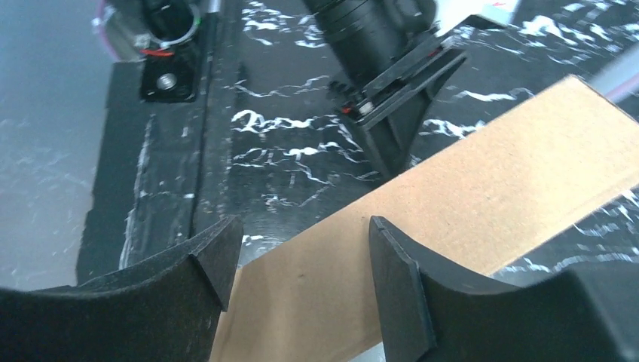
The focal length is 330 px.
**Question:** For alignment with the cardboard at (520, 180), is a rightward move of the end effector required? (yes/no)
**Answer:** Yes

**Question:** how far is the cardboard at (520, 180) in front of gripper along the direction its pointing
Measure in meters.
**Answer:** 0.011

